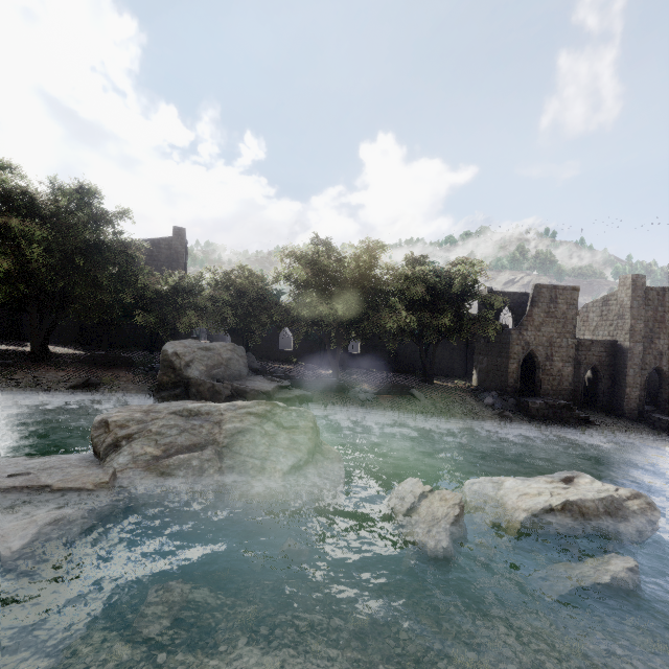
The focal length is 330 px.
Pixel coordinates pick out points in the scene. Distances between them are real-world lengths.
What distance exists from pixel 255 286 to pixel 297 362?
609 inches

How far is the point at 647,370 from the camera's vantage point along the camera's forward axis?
98.0 ft

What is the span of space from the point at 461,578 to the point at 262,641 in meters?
5.49

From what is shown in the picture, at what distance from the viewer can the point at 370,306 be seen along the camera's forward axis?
87.6 ft

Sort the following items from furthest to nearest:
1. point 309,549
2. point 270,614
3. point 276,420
point 276,420 > point 309,549 > point 270,614

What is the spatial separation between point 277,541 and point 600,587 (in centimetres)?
872

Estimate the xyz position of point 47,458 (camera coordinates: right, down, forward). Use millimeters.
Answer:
(-9027, 3897, 10523)

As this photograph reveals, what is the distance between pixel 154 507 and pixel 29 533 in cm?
290

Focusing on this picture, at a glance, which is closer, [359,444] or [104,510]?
[104,510]

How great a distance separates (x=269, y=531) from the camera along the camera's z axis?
33.4 ft

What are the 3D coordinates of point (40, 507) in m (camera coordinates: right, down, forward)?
(-7.35, 4.32, 8.35)

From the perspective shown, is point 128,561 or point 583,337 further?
point 583,337

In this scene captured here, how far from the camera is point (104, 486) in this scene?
905 cm

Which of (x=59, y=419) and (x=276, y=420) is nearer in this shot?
(x=276, y=420)

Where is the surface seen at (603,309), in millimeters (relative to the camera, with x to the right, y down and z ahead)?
(26127, -2384, 32469)

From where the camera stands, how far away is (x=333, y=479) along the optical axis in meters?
11.9

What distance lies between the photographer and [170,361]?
18.8 m

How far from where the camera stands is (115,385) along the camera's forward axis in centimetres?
2014

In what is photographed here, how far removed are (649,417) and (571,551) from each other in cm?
2728

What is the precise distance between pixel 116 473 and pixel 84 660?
4645mm

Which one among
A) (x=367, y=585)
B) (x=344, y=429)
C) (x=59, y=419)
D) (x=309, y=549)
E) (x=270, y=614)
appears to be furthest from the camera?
(x=344, y=429)

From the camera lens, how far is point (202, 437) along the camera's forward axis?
11469 mm

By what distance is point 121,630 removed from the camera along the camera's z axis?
6.62m
